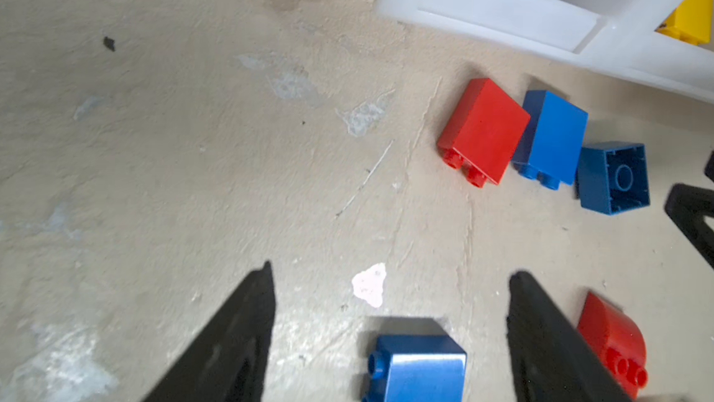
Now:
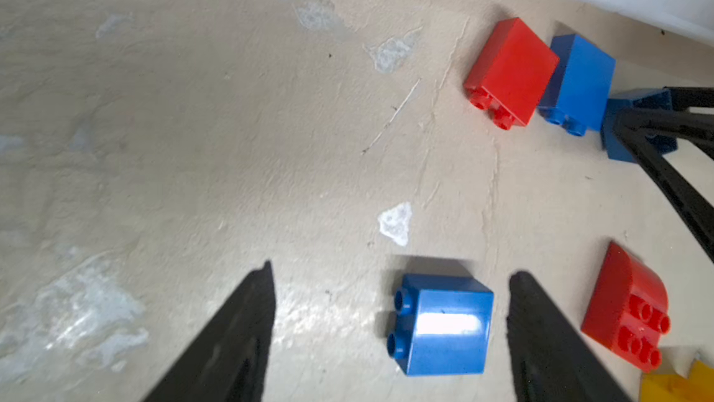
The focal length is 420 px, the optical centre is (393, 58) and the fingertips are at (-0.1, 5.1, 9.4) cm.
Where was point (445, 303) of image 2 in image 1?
[418, 366]
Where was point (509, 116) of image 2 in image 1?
[481, 175]
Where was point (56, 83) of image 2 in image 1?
[35, 166]
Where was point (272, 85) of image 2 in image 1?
[246, 155]
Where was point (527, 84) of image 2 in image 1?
[499, 142]
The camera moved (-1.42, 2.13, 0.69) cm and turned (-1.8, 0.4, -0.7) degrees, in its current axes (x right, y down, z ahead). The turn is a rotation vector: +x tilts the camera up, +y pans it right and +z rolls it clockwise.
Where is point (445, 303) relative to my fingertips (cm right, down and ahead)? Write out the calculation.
Same point in image 1: (418, 366)
Lens distortion: small, but non-square pixels can throw off triangulation
Estimated depth ~ 17.6 cm
Right of the camera ~ 2.2 cm
Down from the camera ~ 9.6 cm
From the fingertips = (right, down, depth) - fingertips = (2.2, 9.6, 17.6) - (-0.1, 5.1, 9.4) = (2.3, 4.5, 8.2) cm
Is that point where the fingertips would close? no
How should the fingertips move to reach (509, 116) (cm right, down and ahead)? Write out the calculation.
Same point in image 1: (481, 175)
Lens distortion: small, but non-square pixels can throw off triangulation
Estimated depth ~ 19.9 cm
Right of the camera = (x - centre x) * depth / focal length = (509 - 393) * 19.9 / 420 = 5.5 cm
Down from the camera = (y - centre y) * depth / focal length = (116 - 58) * 19.9 / 420 = 2.7 cm
From the fingertips = (right, down, depth) - fingertips = (5.5, 2.7, 19.9) - (-0.1, 5.1, 9.4) = (5.6, -2.4, 10.5) cm
Is that point where the fingertips would close? no
